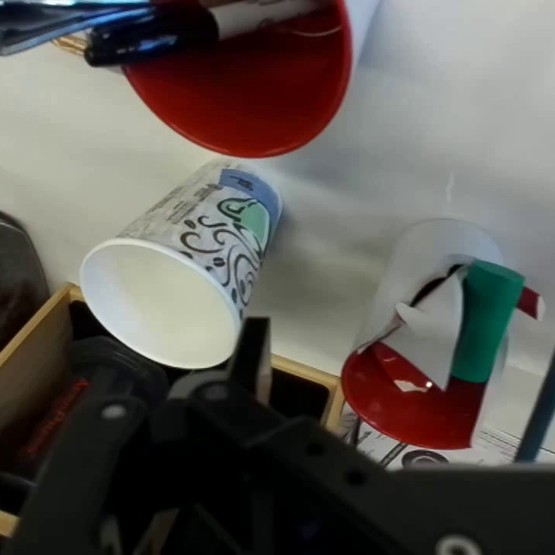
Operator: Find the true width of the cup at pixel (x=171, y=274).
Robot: 7.2 centimetres
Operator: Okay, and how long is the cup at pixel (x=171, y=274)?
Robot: 11.7 centimetres
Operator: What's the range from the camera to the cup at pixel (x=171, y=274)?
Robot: 28.2 centimetres
